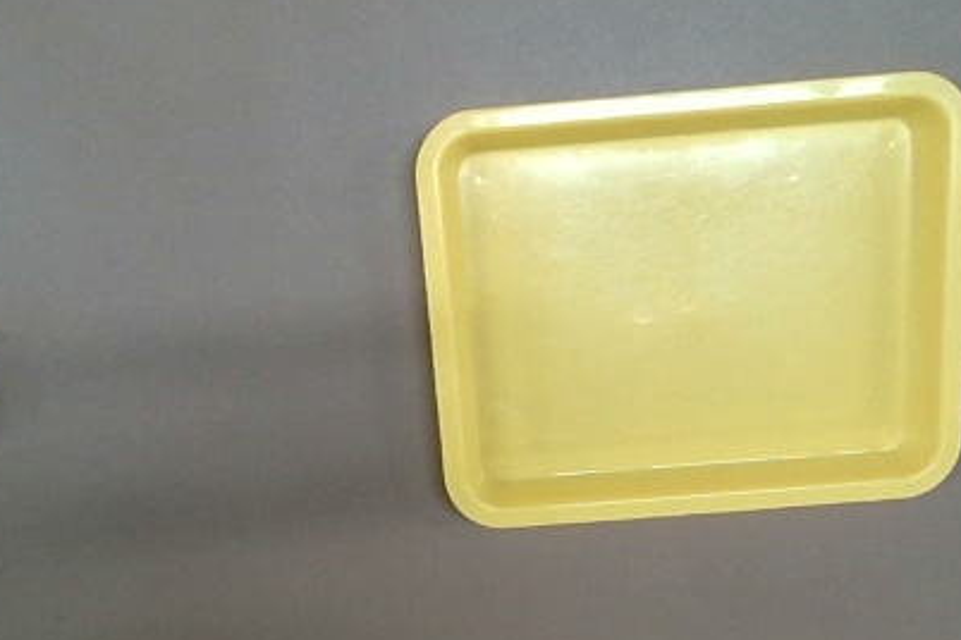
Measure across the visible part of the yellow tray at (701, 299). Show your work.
Actual size ~ 26.3 cm
Edge pixels: (690, 91), (722, 513)
Apparent size = sqrt((722 - 690)**2 + (513 - 91)**2) = 423 px
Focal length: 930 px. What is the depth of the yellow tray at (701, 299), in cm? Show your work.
Depth = focal length * actual size / apparent size = 930 * 26.3 / 423 = 57.8 cm
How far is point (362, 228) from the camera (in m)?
0.59
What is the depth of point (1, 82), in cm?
57.4
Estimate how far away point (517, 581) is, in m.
0.64
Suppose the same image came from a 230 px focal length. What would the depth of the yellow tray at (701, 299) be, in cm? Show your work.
Depth = focal length * actual size / apparent size = 230 * 26.3 / 423 = 14.3 cm
